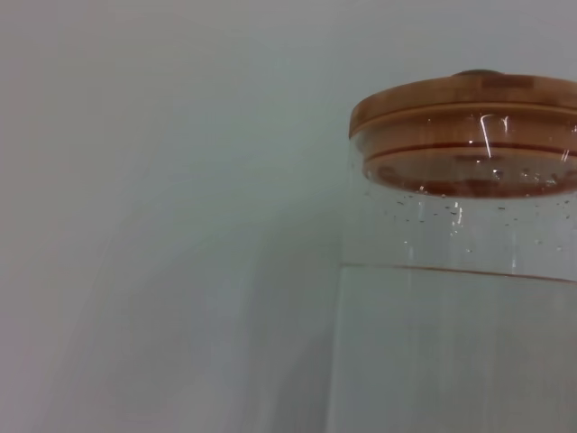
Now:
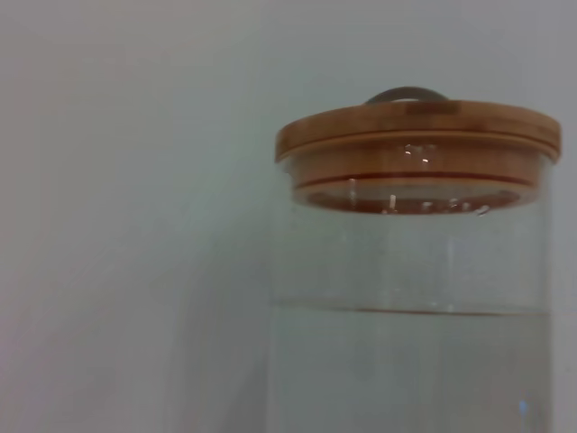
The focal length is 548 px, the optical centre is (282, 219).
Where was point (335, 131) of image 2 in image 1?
[412, 102]
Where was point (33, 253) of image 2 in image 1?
[117, 216]
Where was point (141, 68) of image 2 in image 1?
[222, 53]
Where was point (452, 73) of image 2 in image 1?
[519, 70]
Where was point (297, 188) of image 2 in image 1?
[369, 159]
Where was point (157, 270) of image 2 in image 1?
[226, 239]
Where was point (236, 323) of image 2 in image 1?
[297, 295]
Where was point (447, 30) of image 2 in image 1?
[516, 28]
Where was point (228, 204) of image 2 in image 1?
[295, 183]
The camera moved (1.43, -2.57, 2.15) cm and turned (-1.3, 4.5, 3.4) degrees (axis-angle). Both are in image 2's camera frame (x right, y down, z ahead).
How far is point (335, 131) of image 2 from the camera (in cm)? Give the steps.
In image 1: (412, 102)
Lens distortion: small
Corrected for the turn = (412, 102) rotated by (1.3, -4.5, -3.4) degrees = (360, 85)
Disparity in y = 85 - 131 = -46 px
Pixels from centre = 85 - 219 = -134 px
Depth = (focal length · move down - pixels from centre · move ahead) / disparity = (548 · (-2.57) - (-134) · 2.15) / (-46) = (-1408.36 - (-288.1)) / (-46) = -1120.26 / (-46) = 24.4 cm
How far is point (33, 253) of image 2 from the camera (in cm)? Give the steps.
In image 1: (117, 216)
Lens distortion: small
Corrected for the turn = (117, 216) rotated by (1.3, -4.5, -3.4) degrees = (69, 215)
Disparity in y = 215 - 253 = -38 px
Pixels from centre = 215 - 219 = -4 px
Depth = (focal length · move down - pixels from centre · move ahead) / disparity = (548 · (-2.57) - (-4) · 2.15) / (-38) = (-1408.36 - (-8.6)) / (-38) = -1399.76 / (-38) = 36.8 cm
